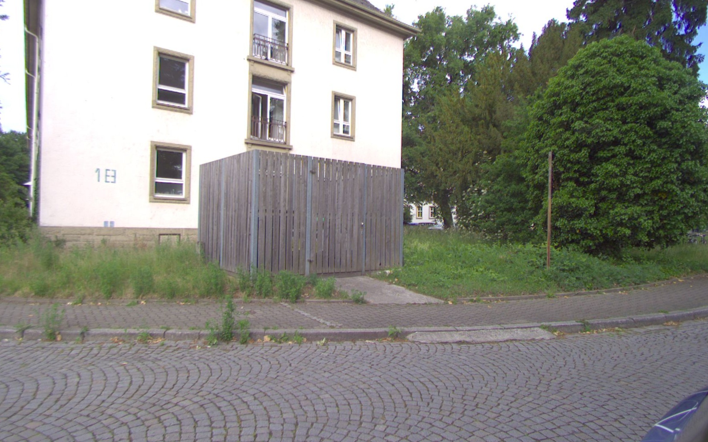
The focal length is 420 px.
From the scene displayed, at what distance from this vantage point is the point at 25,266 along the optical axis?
27.5 feet

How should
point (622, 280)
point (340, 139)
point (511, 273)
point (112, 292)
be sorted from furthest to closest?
1. point (340, 139)
2. point (622, 280)
3. point (511, 273)
4. point (112, 292)

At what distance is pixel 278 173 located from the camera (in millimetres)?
8396

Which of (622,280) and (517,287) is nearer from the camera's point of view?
(517,287)

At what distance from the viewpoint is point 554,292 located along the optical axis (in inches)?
342

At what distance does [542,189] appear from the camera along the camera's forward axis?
1462cm

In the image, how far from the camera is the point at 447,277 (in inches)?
342

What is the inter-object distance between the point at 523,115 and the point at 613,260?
7.92m

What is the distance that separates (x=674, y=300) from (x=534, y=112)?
26.2 ft

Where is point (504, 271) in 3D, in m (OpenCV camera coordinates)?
(3.44, 1.11, 9.97)

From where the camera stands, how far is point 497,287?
8486mm

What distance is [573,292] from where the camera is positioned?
8.87 meters

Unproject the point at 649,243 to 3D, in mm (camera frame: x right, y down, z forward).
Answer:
(9821, 728, 14756)

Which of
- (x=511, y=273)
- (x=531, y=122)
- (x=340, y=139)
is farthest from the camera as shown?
(x=340, y=139)

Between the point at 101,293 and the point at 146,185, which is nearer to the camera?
the point at 101,293

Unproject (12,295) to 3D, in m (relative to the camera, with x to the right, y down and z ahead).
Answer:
(-6.02, 1.27, 7.12)

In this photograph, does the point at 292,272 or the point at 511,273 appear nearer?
the point at 292,272

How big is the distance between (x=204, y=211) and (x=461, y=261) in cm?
628

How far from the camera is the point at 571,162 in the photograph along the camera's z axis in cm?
1302

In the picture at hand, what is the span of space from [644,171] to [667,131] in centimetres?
118

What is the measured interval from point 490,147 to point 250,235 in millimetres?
19328

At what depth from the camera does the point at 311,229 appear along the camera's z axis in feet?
29.2

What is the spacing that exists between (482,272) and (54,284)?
828 centimetres
